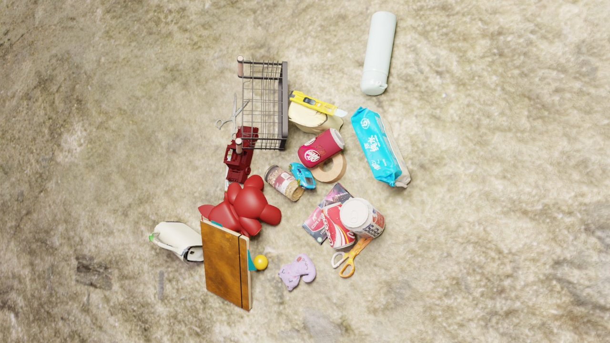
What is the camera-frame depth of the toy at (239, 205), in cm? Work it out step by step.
Edge pixels: (200, 214), (262, 179)
Physical size across the line of sight ≈ 19.5 cm
Size in pixels = sqrt((262 - 200)^2 + (214 - 179)^2) = 71 px
Focal length ≈ 440 px
Depth = focal length * physical size / size in pixels = 440 * 19.5 / 71 = 120.8 cm
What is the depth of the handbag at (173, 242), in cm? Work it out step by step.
Edge pixels: (154, 228), (203, 258)
Physical size across the line of sight ≈ 16.6 cm
Size in pixels = sqrt((203 - 154)^2 + (258 - 228)^2) = 57 px
Depth = focal length * physical size / size in pixels = 440 * 16.6 / 57 = 128.1 cm
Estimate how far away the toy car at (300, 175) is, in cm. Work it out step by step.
Edge pixels: (293, 162), (312, 189)
Physical size across the line of sight ≈ 8.9 cm
Size in pixels = sqrt((312 - 293)^2 + (189 - 162)^2) = 33 px
Depth = focal length * physical size / size in pixels = 440 * 8.9 / 33 = 118.7 cm
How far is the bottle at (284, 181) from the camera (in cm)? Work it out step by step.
Edge pixels: (267, 169), (301, 195)
Physical size across the line of sight ≈ 11.7 cm
Size in pixels = sqrt((301 - 267)^2 + (195 - 169)^2) = 43 px
Depth = focal length * physical size / size in pixels = 440 * 11.7 / 43 = 119.7 cm
